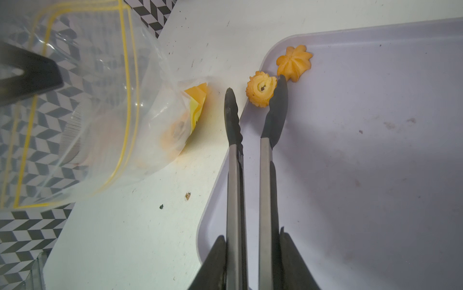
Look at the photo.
Along the gripper's axis, how far is the smooth lilac tray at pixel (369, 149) ahead of the jaws (millimetres)? Return JSON.
Answer: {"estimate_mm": 64}
Along the approach direction, how far is the round orange-yellow cookie at pixel (262, 83) past the fingertips (millimetres)? Return JSON.
Answer: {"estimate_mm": 142}
Is the target, the smooth lilac tray, left or right of where the fingers are? Return JSON.
Answer: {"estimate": "right"}
What lateral offset do the fingertips have to make up to be aligned with the round orange-yellow cookie at pixel (262, 83) (millimetres)? Return JSON. Positive means right.
Answer: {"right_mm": 27}
